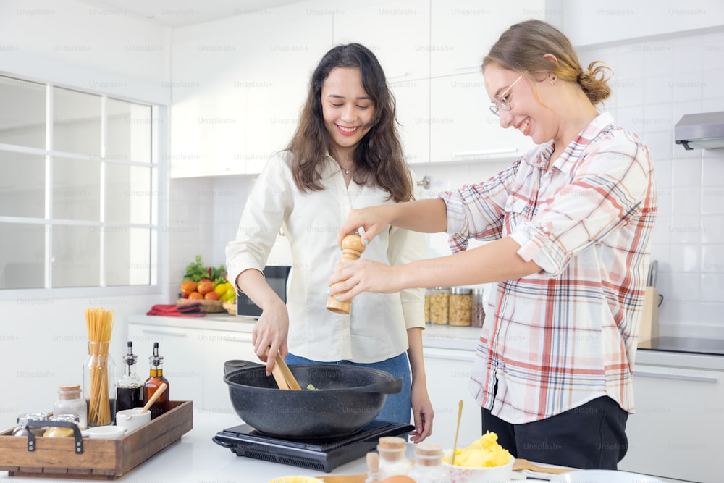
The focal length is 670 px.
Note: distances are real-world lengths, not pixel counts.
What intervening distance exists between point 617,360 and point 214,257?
11.0 ft

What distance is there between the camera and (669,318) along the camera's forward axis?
2.88 meters

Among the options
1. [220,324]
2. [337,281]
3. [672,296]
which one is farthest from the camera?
[220,324]

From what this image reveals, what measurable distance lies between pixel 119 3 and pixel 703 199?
3066 mm

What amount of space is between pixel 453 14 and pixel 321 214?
72.6 inches

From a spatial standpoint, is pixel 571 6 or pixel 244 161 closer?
pixel 571 6

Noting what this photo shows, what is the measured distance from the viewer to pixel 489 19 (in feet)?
9.91

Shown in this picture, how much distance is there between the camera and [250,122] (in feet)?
12.4

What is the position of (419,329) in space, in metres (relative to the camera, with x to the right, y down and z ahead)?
(0.15, 0.23, 1.75)

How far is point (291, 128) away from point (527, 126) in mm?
2396

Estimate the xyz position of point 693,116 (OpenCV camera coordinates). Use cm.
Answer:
(130, -49, 265)

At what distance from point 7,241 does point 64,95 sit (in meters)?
0.84

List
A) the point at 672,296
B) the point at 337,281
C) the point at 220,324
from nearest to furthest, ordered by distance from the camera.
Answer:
the point at 337,281
the point at 672,296
the point at 220,324

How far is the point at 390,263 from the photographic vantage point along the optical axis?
5.80 feet

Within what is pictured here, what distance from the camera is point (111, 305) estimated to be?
379 centimetres

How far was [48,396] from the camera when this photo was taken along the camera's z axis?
3.47 m

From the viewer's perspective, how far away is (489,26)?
9.91ft

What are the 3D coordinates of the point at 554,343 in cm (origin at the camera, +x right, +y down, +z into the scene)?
(37, 20, 131)

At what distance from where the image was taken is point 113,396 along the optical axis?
4.42 feet

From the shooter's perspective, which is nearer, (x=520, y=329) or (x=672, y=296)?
(x=520, y=329)

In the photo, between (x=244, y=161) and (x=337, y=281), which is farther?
(x=244, y=161)

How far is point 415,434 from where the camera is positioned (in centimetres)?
157

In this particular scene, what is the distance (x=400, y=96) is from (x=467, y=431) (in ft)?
5.23
